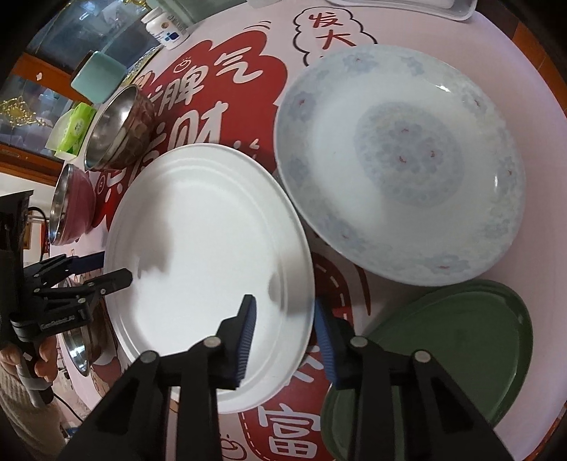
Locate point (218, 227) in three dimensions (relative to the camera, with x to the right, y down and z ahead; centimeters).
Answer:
(-4.5, -1.2, 14.4)

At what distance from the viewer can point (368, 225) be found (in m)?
0.126

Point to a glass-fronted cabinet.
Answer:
(78, 38)

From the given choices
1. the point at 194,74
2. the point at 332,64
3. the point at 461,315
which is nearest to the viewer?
the point at 461,315

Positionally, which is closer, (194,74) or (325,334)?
(325,334)

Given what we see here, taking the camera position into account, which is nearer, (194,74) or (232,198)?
(232,198)

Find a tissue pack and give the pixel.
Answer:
(76, 129)

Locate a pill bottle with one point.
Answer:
(166, 30)

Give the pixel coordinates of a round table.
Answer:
(532, 106)

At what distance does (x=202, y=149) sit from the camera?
0.141 m

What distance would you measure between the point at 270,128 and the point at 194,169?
0.068 metres

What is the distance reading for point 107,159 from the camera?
0.506 feet

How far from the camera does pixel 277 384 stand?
12.0cm

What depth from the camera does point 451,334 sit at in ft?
0.318

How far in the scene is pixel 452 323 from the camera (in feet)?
0.316

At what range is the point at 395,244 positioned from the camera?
0.396 feet

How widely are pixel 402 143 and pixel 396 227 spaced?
5.9 cm

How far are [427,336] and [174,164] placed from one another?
0.216 metres

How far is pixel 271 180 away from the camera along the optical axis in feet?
0.406

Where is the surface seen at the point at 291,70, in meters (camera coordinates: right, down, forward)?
(0.007, -0.165, 0.157)

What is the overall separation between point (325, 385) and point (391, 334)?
2.47 inches
